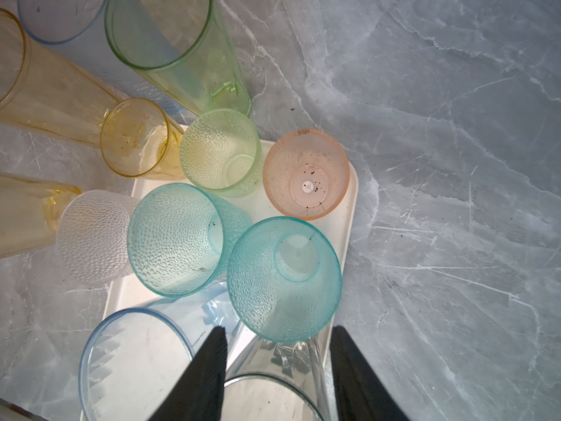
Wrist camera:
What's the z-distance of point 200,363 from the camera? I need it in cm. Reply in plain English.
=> 7.5 centimeters or so.
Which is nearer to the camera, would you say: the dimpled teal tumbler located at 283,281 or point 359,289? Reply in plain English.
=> The dimpled teal tumbler located at 283,281, by the look of it.
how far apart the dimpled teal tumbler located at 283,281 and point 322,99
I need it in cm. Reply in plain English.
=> Just about 21.5 centimeters.
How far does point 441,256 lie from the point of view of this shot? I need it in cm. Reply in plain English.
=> It's about 25.5 centimeters away.
